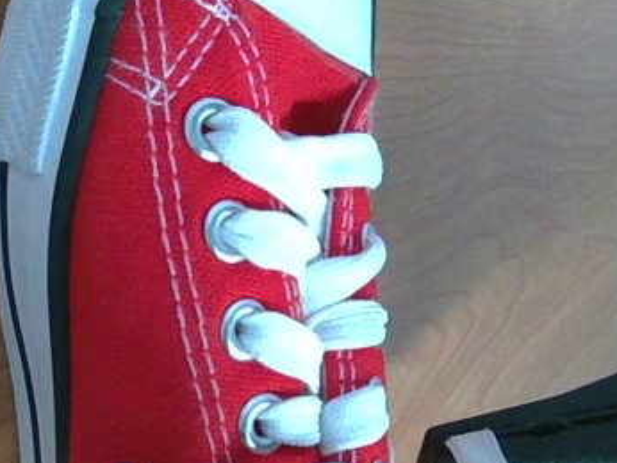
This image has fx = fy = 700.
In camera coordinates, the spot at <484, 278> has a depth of 31.5cm.
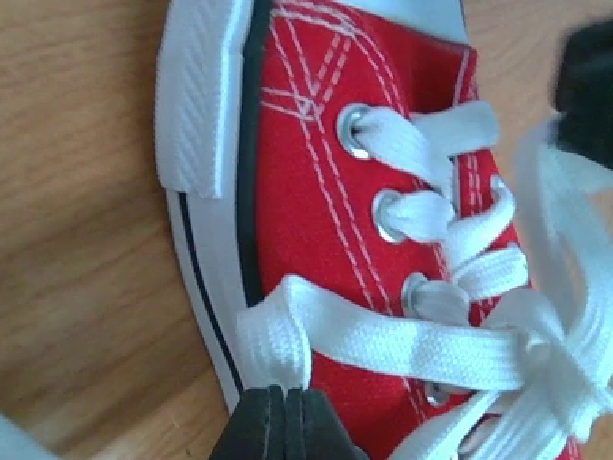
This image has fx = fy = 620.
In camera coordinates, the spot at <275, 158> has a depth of 10.8cm.
